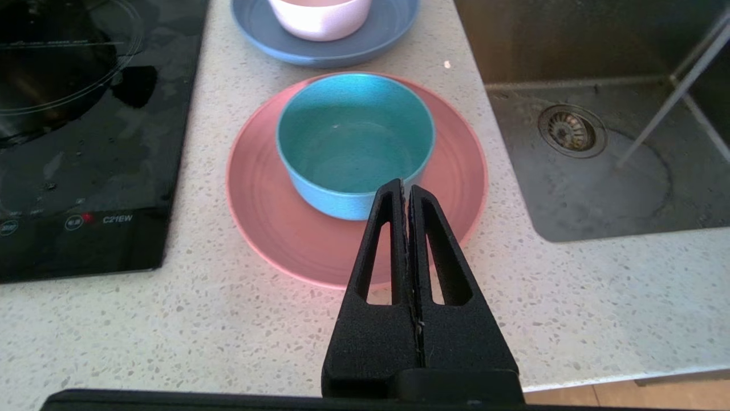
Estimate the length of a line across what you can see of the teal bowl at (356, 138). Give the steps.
Actual size ~ 11.5 cm
Endpoints: (293, 183), (417, 96)
Size in the image = sqrt((417 - 293)**2 + (183 - 96)**2) = 151 px
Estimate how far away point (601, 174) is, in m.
0.601
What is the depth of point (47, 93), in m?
0.353
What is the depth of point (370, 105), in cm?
31.0
